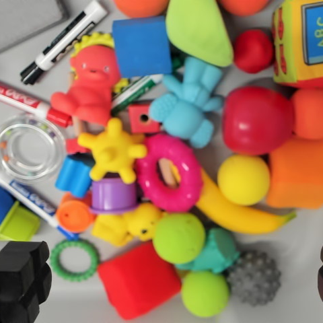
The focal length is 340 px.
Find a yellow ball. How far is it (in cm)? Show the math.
Pixel: (244, 179)
Opposite edges: (217, 180), (269, 180)
Size in pixels = 269 - 217 = 52 px
Physical size ≈ 5.9 cm
Depth = focal length · physical size / size in pixels = 340 · 5.9 / 52 = 38.6 cm
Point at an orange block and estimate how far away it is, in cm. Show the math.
Pixel: (306, 171)
Opposite edges: (304, 139), (304, 208)
Size in pixels = 208 - 139 = 69 px
Physical size ≈ 8.6 cm
Depth = focal length · physical size / size in pixels = 340 · 8.6 / 69 = 42.4 cm
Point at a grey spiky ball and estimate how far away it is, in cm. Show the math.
Pixel: (253, 278)
Opposite edges: (237, 299), (272, 258)
Size in pixels = √((272 - 237)² + (299 - 258)²) = 54 px
Physical size ≈ 6.6 cm
Depth = focal length · physical size / size in pixels = 340 · 6.6 / 54 = 41.6 cm
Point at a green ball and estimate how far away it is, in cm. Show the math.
Pixel: (205, 293)
Opposite edges: (181, 294), (228, 294)
Size in pixels = 228 - 181 = 47 px
Physical size ≈ 5.9 cm
Depth = focal length · physical size / size in pixels = 340 · 5.9 / 47 = 42.7 cm
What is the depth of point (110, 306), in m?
0.47
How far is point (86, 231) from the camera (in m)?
0.45
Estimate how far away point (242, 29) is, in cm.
37.5
